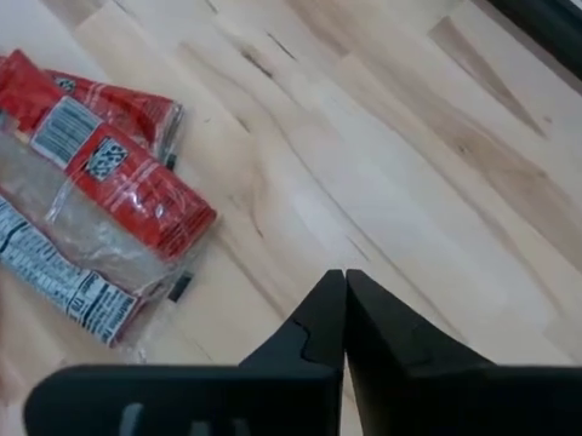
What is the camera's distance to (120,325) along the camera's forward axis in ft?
0.73

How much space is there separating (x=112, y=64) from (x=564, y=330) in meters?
0.33

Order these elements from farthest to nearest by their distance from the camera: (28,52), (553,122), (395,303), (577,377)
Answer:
(28,52)
(553,122)
(395,303)
(577,377)

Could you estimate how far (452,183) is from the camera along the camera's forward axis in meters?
0.24

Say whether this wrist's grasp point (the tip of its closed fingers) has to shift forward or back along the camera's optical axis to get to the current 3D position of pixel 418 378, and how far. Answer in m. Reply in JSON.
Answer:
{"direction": "back", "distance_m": 0.054}

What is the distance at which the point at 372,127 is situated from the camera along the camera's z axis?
253mm

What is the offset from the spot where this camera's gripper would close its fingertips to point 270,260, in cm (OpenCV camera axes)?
(-2.7, 0.7, 13.1)

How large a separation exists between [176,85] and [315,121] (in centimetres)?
9.7

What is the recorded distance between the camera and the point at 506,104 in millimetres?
250

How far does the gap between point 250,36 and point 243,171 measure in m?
0.10

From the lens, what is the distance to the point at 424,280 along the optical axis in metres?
0.23

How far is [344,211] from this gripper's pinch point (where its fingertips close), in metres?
0.14

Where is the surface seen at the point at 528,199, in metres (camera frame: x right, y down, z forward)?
(0.148, -0.012, 0.237)

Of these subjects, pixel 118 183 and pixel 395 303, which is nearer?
pixel 395 303

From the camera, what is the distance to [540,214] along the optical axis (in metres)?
0.23

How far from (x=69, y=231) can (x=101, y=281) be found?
0.03 m

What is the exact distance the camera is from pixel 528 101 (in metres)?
0.25

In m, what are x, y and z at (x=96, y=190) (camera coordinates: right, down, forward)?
(-0.109, -0.015, 0.224)

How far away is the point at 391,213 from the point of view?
9.49 inches

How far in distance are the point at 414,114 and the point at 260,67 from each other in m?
0.11

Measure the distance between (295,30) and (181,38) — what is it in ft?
0.26

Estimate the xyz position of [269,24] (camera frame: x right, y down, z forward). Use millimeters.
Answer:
(-14, -133, 272)

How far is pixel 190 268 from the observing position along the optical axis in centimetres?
24.2

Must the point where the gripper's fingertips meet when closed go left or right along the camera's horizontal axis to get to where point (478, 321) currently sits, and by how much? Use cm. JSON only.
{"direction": "right", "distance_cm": 9.5}

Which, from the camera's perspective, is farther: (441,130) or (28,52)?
(28,52)

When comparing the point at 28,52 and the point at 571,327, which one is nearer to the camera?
the point at 571,327

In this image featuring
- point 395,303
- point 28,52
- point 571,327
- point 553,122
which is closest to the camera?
point 395,303
